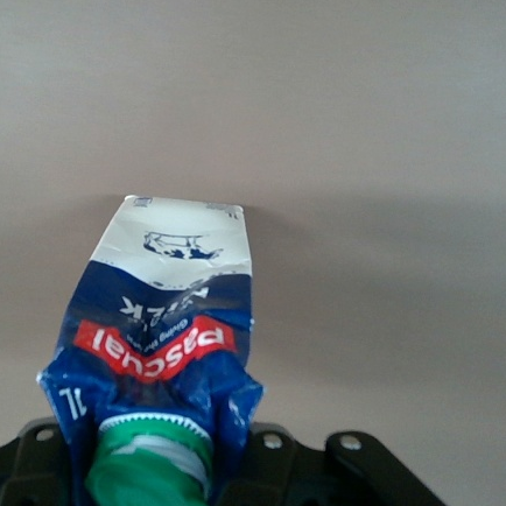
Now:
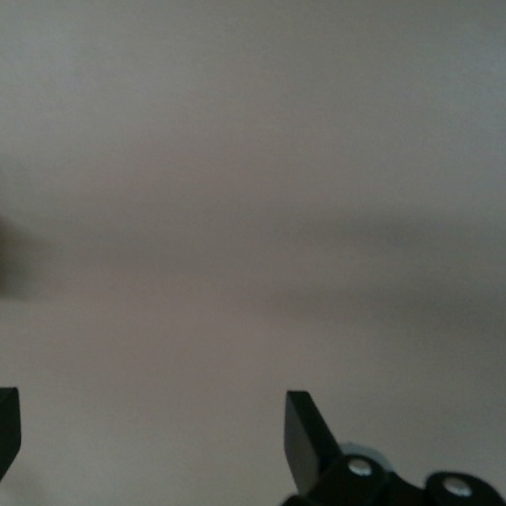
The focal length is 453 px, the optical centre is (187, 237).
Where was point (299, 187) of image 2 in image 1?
[280, 233]
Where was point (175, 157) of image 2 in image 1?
[83, 182]
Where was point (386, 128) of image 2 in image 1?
[421, 146]
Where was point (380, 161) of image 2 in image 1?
[410, 197]
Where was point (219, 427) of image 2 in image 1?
out of view
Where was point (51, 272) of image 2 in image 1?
out of view
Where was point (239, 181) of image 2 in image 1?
hidden
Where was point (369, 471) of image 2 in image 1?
on the gripper
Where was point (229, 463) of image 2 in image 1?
out of view
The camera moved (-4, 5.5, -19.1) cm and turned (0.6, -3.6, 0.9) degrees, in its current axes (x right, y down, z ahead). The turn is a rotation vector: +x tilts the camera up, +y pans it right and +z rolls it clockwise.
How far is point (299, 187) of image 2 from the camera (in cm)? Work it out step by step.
Match in image 1: (280, 233)
Lens distortion: small
Without the rotation = (280, 233) rotated by (-0.6, 3.6, -0.9) degrees = (310, 236)
Disparity in y = 236 - 187 = 49 px
Pixels from centre = 236 - 237 = -1 px
Depth = (focal length * move down - pixels from centre * move ahead) / disparity = (453 * 5.5 - (-1) * (-19.1)) / 49 = (2491.5 - 19.1) / 49 = 2472.4 / 49 = 50.5 cm
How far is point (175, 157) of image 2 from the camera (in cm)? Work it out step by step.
Match in image 1: (83, 182)
Lens distortion: small
Without the rotation = (83, 182) rotated by (-0.6, 3.6, -0.9) degrees = (112, 189)
Disparity in x = 112 - 175 = -63 px
Pixels from centre = 112 - 187 = -75 px
Depth = (focal length * move right - pixels from centre * move ahead) / disparity = (453 * (-4) - (-75) * (-19.1)) / (-63) = (-1812 - 1432.5) / (-63) = -3244.5 / (-63) = 51.5 cm
